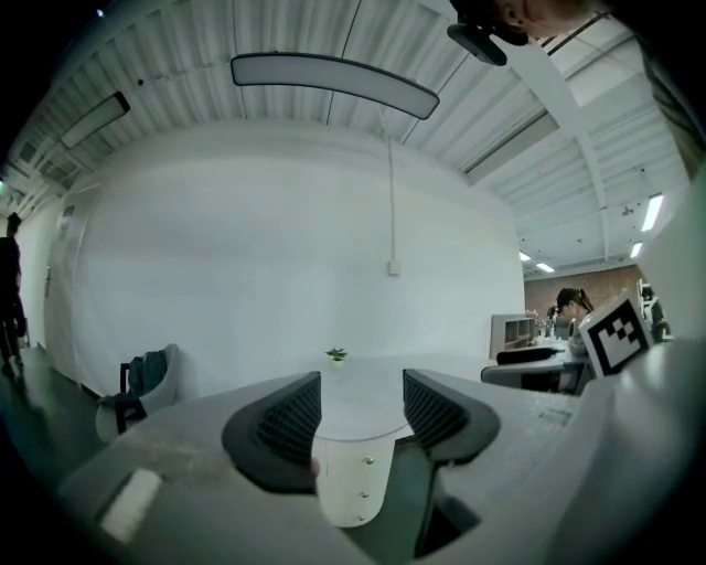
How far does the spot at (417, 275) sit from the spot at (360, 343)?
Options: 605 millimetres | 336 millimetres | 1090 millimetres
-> 605 millimetres
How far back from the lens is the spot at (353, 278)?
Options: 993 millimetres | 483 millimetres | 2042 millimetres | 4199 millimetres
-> 993 millimetres
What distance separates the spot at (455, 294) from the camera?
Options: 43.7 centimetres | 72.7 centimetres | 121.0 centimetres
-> 121.0 centimetres
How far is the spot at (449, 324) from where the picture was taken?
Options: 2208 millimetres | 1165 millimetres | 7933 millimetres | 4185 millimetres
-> 1165 millimetres
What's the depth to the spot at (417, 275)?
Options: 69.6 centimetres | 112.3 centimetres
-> 112.3 centimetres
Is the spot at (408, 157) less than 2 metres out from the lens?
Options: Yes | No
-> Yes
